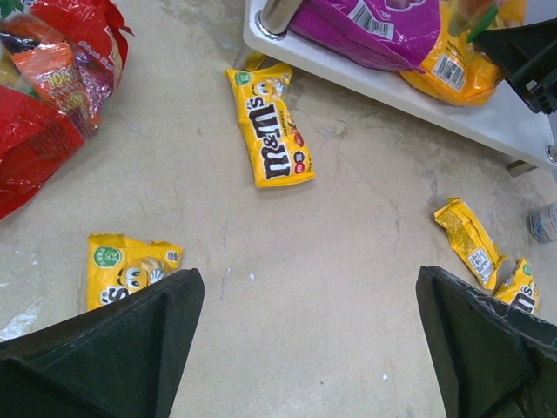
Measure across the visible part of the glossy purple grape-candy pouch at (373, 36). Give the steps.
True size ≈ 12.3 cm
Endpoints: (304, 36), (438, 36)
Apparent size = 438 - 304 = 134 px
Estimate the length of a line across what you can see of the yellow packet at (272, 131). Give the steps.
True size ≈ 11.0 cm
Endpoints: (259, 71), (284, 185)
Apparent size = √((284 - 259)² + (185 - 71)²) = 117 px
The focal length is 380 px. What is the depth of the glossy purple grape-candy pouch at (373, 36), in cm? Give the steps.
Distance = focal length · true size / apparent size = 380 · 12.3 / 134 = 34.9 cm
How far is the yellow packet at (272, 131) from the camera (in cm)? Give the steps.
Distance = focal length · true size / apparent size = 380 · 11.0 / 117 = 35.7 cm
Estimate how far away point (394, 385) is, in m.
0.365
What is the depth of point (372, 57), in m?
0.348
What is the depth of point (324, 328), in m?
0.341
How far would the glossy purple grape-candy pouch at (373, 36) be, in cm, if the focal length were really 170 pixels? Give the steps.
Distance = focal length · true size / apparent size = 170 · 12.3 / 134 = 15.6 cm
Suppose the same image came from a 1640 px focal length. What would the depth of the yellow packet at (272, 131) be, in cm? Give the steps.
Distance = focal length · true size / apparent size = 1640 · 11.0 / 117 = 154.2 cm
